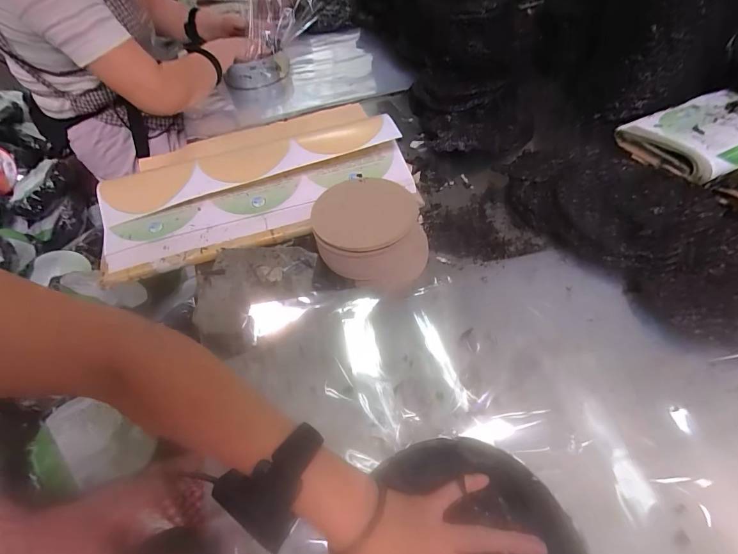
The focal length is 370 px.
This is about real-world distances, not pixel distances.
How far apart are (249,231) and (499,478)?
0.459 m

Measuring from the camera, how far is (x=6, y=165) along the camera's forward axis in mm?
989

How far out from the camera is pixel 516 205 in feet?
1.919

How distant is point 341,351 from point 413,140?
1.595ft

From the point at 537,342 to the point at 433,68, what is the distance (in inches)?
22.89

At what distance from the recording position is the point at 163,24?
1.045 m

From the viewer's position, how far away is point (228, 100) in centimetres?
98.0

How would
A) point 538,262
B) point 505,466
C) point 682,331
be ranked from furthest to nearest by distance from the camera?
point 538,262 > point 682,331 > point 505,466

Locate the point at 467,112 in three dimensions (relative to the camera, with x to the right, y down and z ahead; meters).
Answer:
(0.183, -0.306, 0.695)

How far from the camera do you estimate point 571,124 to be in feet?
2.480

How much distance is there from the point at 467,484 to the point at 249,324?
0.304m

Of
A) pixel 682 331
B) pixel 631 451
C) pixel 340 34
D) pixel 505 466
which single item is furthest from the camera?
pixel 340 34

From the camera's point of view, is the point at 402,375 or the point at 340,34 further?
the point at 340,34

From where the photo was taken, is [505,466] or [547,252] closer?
[505,466]

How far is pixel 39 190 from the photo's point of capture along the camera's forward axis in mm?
923

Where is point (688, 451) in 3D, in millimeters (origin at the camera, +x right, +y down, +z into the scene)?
(305, 166, 357)

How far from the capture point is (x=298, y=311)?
47.8 centimetres

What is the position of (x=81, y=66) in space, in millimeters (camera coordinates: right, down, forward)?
(-549, -401, 716)

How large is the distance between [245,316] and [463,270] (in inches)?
11.60

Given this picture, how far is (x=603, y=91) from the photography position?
708mm

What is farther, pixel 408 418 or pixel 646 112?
pixel 646 112

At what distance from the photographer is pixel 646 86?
657 millimetres

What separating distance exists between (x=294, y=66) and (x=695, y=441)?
1.042m
